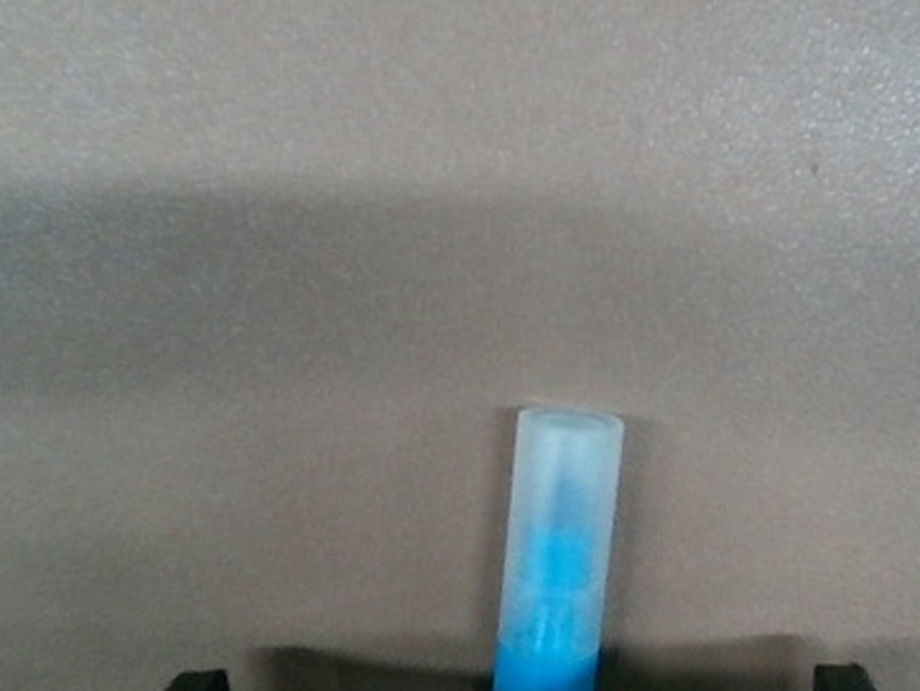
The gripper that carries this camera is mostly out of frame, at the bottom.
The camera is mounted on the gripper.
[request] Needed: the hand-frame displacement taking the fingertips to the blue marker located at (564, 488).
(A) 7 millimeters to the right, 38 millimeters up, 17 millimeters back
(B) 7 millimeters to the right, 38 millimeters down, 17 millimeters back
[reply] A
